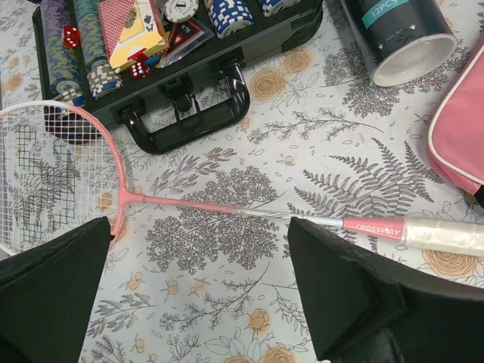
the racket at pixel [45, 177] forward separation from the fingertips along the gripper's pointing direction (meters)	0.205
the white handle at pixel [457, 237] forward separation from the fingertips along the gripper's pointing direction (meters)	0.047
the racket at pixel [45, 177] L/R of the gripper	left
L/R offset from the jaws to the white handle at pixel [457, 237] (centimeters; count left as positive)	-20.0
